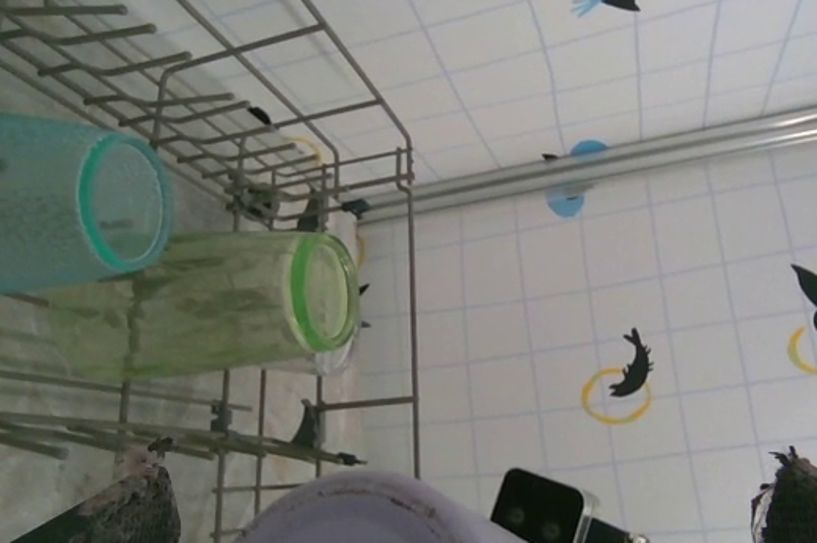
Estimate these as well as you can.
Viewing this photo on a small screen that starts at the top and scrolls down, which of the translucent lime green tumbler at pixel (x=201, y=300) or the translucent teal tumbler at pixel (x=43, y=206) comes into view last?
the translucent lime green tumbler
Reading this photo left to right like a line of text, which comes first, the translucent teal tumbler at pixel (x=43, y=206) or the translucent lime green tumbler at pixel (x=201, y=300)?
the translucent teal tumbler
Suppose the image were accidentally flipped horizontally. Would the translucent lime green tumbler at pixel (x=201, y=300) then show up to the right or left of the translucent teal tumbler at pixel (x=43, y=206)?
left
